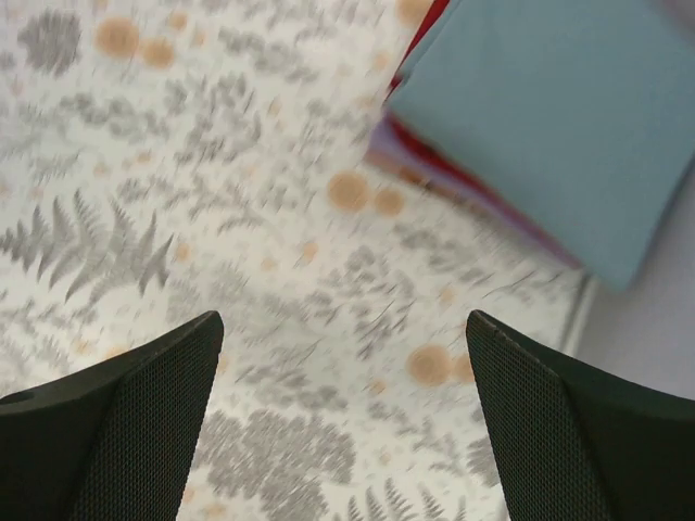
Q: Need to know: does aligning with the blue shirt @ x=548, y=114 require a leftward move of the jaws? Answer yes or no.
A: No
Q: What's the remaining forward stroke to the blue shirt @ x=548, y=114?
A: 9.7 inches
